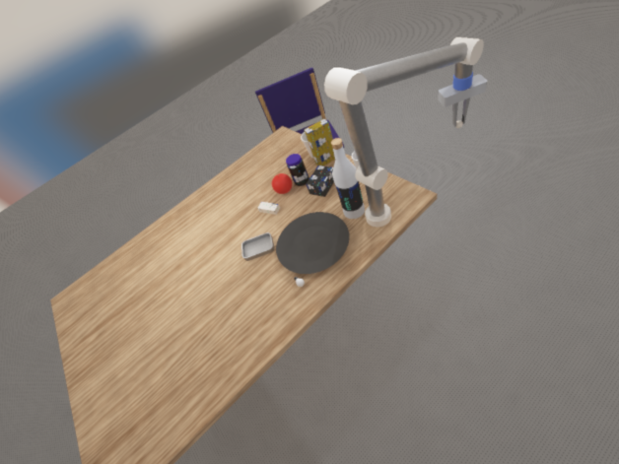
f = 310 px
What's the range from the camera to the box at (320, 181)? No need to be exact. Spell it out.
one hundred fifteen centimetres

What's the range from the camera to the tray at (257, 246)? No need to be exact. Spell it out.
one hundred eleven centimetres

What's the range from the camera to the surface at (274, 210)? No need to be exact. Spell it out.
one hundred eighteen centimetres

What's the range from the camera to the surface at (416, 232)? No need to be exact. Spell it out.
two hundred three centimetres

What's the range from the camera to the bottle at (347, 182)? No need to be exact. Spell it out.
ninety-four centimetres

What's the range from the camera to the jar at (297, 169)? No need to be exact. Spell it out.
one hundred eighteen centimetres

